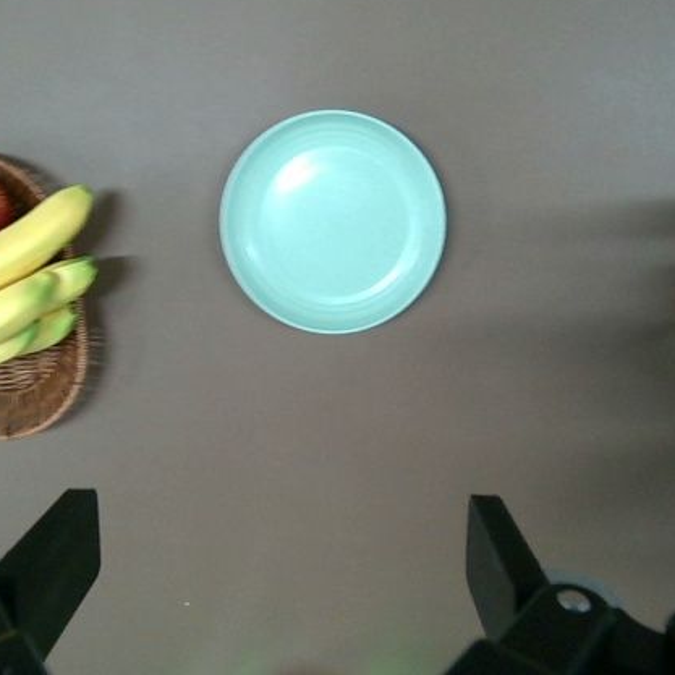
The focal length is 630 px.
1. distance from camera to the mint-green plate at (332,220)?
57.6 cm.
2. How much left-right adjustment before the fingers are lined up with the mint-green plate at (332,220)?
1.7 cm to the right.
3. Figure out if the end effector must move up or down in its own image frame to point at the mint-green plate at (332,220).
Up.
